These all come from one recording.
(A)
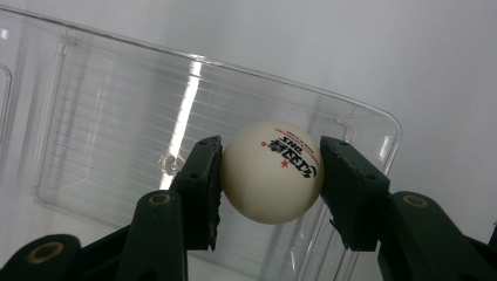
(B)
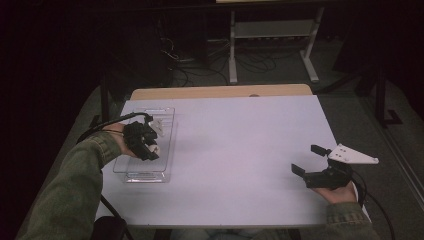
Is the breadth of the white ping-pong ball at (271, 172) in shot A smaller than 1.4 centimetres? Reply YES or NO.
NO.

